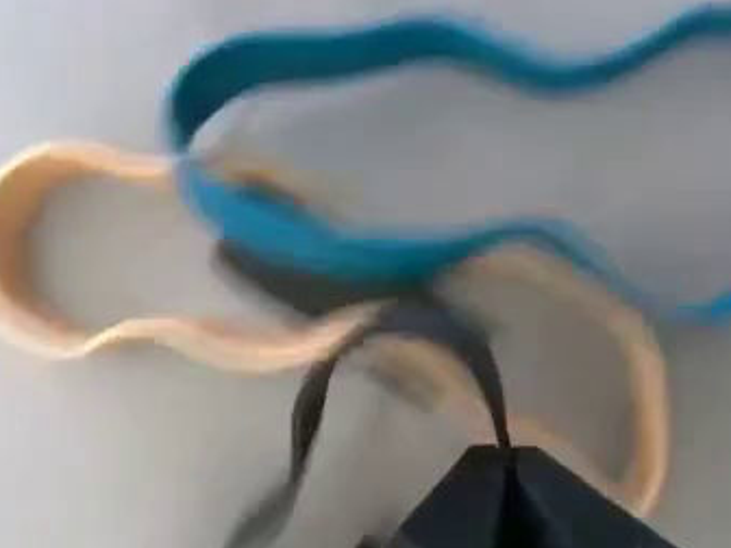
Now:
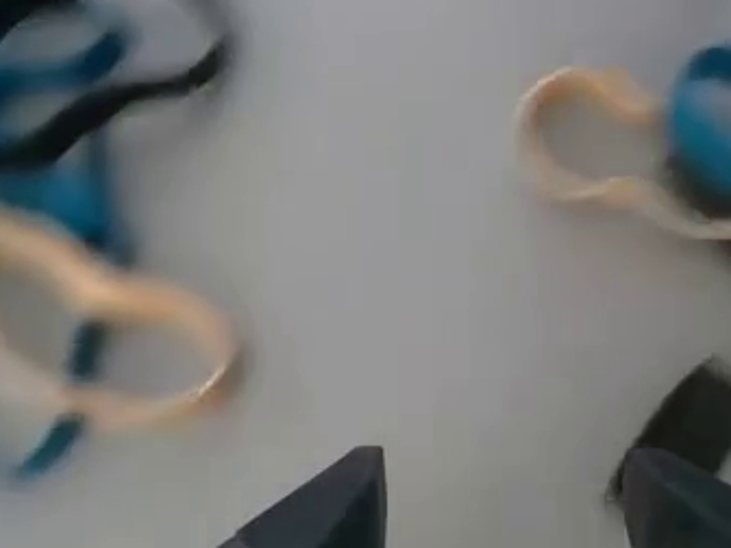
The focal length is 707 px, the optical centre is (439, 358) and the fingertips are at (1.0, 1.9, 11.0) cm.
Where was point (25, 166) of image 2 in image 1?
out of view
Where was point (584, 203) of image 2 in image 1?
[102, 350]
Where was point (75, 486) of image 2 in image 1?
out of view
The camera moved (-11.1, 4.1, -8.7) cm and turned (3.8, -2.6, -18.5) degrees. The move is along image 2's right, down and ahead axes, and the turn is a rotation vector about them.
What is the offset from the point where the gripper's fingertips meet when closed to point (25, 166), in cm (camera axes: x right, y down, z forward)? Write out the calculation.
Match in image 1: out of view, so can't triangulate
Depth ≈ 22.8 cm
Right of the camera ≈ -13.5 cm
Down from the camera ≈ -6.3 cm
Offset = (right, down, depth) - fingertips = (-13.5, -6.3, 22.8) - (1.0, 1.9, 11.0) = (-14.5, -8.2, 11.8) cm
Between the fingers? no
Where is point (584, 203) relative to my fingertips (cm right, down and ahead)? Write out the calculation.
Match in image 1: (102, 350)
Lens distortion: small
Without the rotation = (102, 350) rotated by (-3.8, 2.6, 18.5) degrees = (153, 297)
Shift in x = 153 - 584 = -431 px
Pixels from centre = 153 - 439 = -286 px
Depth = (focal length × move right - pixels from centre × move ahead) / shift = (707 × (-11.1) - (-286) × (-8.7)) / (-431) = (-7847.7 - 2488.2) / (-431) = -10335.9 / (-431) = 24.0 cm
Right of the camera = (x - centre x) × depth / focal length = (584 - 439) × 24.0 / 707 = 4.9 cm
Down from the camera = (y - centre y) × depth / focal length = (203 - 358) × 24.0 / 707 = -5.3 cm
Offset = (right, down, depth) - fingertips = (4.9, -5.3, 24.0) - (1.0, 1.9, 11.0) = (3.9, -7.2, 13.0) cm
Between the fingers? no
